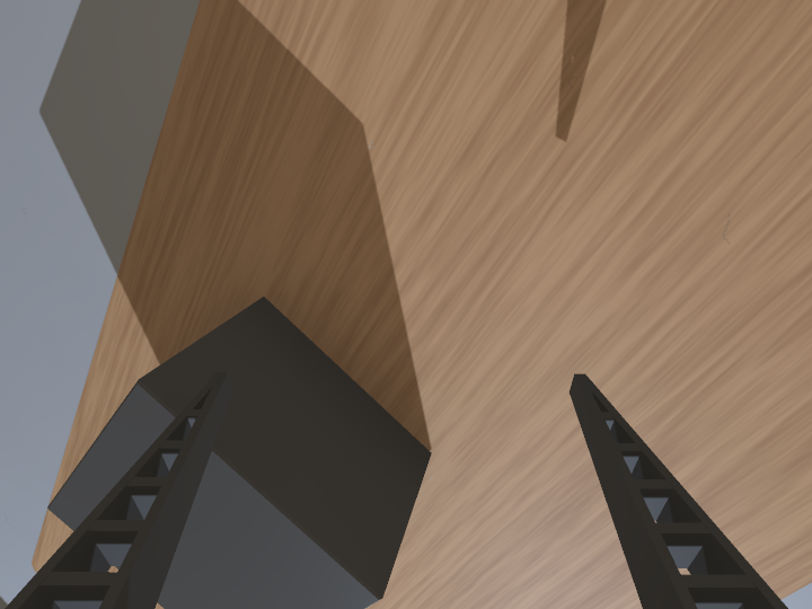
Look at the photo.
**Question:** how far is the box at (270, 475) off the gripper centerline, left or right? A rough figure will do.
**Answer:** 4 cm left.

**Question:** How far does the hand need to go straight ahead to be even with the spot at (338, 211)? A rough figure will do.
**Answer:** 7 cm.

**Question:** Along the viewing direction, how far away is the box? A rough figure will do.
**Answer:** 16 cm.

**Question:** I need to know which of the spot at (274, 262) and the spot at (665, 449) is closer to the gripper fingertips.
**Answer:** The spot at (274, 262).

